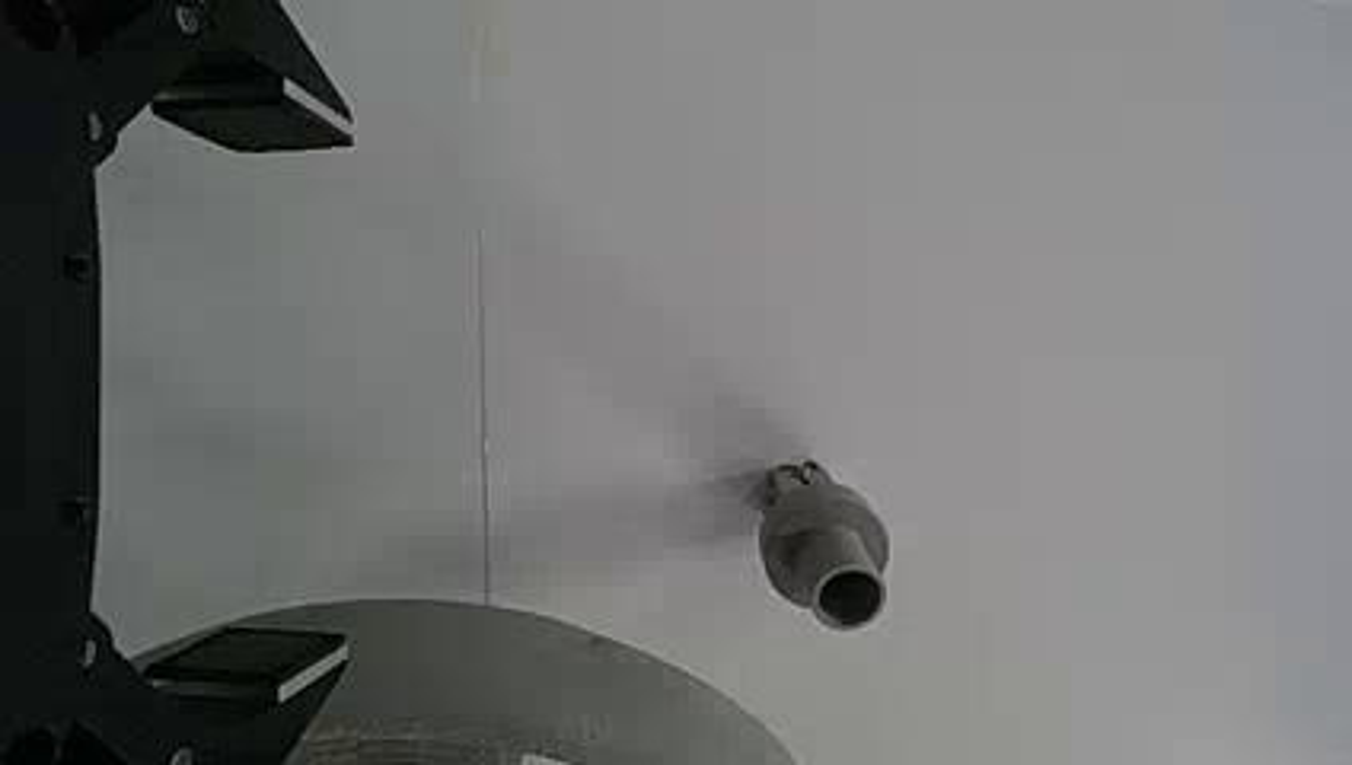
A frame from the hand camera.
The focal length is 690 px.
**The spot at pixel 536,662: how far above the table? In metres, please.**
~0.245 metres

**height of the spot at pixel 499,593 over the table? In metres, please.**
~0.000 metres

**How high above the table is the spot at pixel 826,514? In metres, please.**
~0.076 metres

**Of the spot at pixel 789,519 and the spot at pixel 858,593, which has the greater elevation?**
the spot at pixel 858,593

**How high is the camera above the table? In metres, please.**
~0.400 metres

